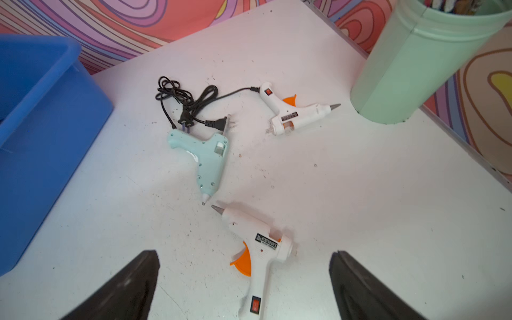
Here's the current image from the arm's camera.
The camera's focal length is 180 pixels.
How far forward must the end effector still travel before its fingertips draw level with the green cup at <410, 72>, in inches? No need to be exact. I'd say 7 inches.
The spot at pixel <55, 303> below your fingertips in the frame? Yes.
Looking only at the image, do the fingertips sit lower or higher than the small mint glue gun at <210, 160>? In the image, the fingertips appear lower than the small mint glue gun at <210, 160>.
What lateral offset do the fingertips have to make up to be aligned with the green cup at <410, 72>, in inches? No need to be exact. 8 inches right, roughly.
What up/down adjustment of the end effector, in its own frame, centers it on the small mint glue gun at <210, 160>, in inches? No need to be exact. It's 2 inches down in the gripper's frame.
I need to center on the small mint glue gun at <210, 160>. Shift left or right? Easy: left.
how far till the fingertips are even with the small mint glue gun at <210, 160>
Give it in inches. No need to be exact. About 8 inches along the axis.
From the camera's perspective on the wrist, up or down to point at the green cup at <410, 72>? Go up.
